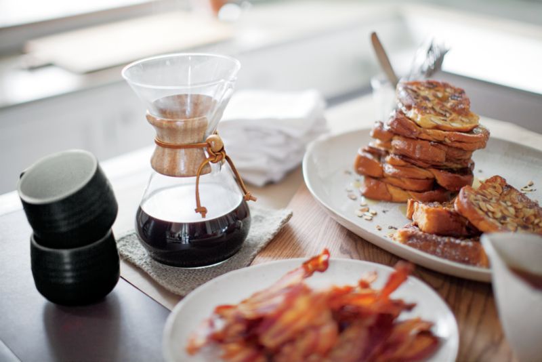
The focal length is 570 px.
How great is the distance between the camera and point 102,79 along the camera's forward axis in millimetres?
2156

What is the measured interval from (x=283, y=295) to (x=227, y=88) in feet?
1.20

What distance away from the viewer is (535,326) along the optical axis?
70 cm

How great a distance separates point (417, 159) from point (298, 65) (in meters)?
1.85

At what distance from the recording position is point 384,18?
10.8ft

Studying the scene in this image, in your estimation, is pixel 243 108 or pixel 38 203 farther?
pixel 243 108

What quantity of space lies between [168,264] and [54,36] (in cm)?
189

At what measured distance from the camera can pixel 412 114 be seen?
46.0 inches

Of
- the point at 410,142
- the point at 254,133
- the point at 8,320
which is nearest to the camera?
the point at 8,320

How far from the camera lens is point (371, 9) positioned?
3350 mm

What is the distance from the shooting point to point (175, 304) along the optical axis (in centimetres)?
91

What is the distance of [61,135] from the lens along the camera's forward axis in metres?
2.15

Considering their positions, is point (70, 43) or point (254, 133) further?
point (70, 43)

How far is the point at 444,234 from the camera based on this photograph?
98 centimetres

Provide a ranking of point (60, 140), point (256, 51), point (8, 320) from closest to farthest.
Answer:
point (8, 320)
point (60, 140)
point (256, 51)

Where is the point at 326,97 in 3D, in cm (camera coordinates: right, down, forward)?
(29, -45, 302)

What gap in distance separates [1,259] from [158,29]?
1778 mm

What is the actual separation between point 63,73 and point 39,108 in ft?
0.89

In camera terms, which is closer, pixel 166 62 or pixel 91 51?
pixel 166 62

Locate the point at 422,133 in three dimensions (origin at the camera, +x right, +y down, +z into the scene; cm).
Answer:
(30, -9, 114)

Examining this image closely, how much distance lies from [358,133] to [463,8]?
243 centimetres

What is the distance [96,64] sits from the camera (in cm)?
221

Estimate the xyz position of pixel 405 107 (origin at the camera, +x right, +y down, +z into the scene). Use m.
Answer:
(0.28, -0.16, 1.20)
